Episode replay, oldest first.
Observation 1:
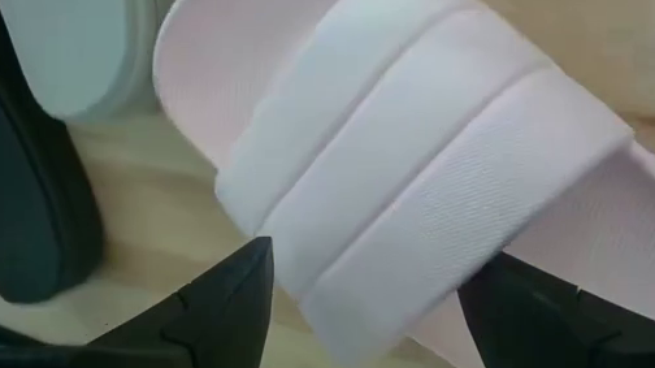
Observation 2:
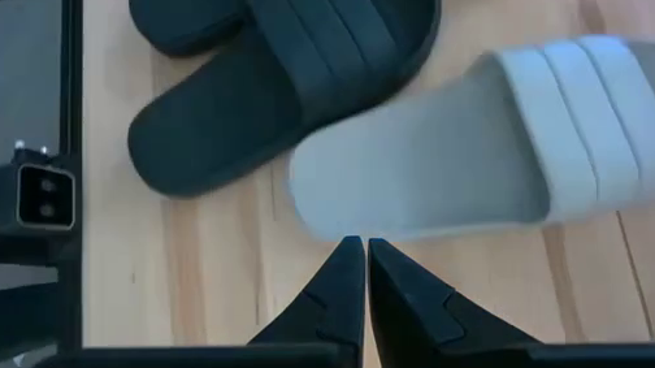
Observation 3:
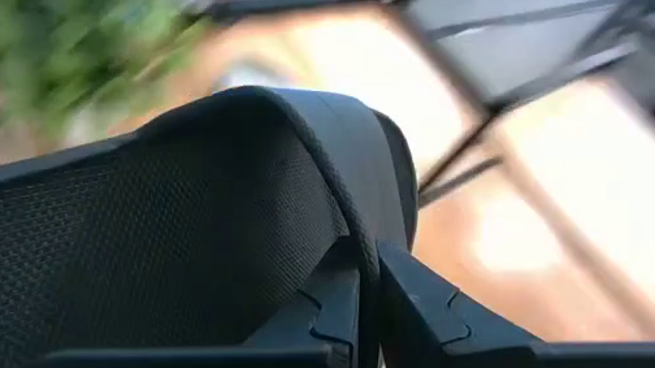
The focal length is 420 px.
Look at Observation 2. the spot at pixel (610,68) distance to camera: 212 mm
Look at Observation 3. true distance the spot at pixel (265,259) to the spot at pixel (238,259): 9 mm
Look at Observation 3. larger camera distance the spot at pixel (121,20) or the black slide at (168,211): the spot at pixel (121,20)
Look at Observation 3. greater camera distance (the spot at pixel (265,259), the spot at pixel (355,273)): the spot at pixel (265,259)
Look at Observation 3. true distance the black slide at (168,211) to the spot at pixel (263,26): 440 mm
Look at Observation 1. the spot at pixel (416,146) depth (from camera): 104 mm
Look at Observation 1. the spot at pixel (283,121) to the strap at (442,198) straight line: 53 mm
